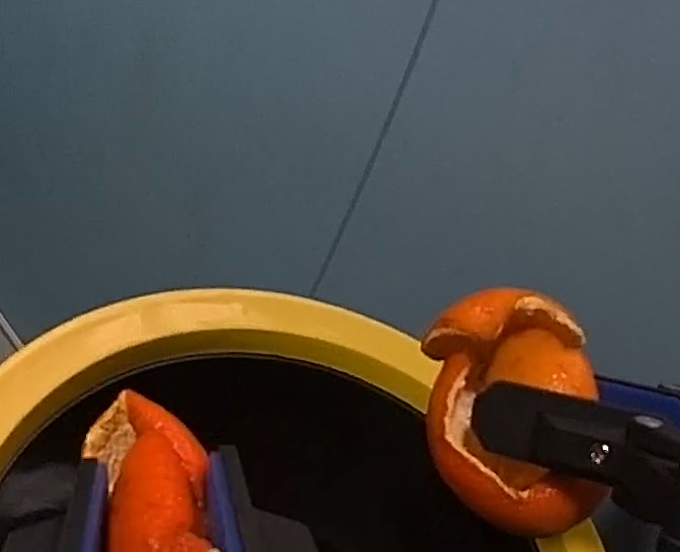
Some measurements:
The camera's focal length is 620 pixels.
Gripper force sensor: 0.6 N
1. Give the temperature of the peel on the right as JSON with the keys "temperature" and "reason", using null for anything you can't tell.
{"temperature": null, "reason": "The temperature can't be told from a photo."}
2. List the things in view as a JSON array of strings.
["orange peel on the left", "orange peel on the right", "round container with a yellow rim", "black and blue gripper fingers", "blue-grey surface with a dark line"]
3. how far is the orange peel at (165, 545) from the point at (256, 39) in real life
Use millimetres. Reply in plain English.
Best guess: 402 mm.
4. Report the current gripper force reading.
The gripper force sensor reads 0.6 N.
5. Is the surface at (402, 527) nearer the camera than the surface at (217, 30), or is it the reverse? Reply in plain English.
That would be the surface at (402, 527).
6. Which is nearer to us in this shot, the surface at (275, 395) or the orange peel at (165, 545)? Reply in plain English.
The orange peel at (165, 545) is nearer the lens.
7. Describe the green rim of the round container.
The rim of the round container is yellow, not green.
